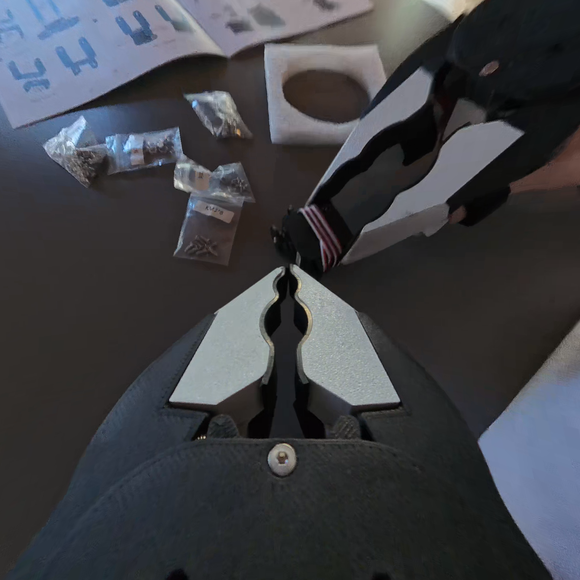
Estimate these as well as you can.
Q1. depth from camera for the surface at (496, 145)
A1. around 116 millimetres

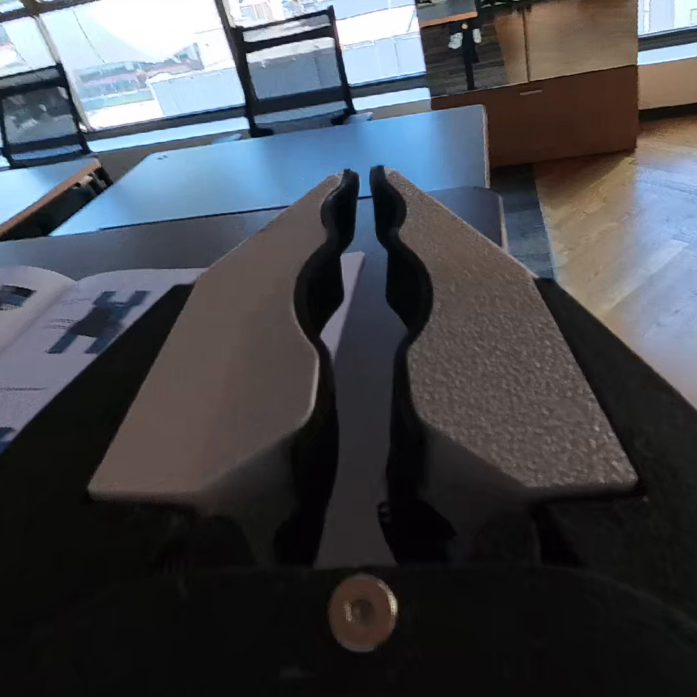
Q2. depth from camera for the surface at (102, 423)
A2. around 77 millimetres

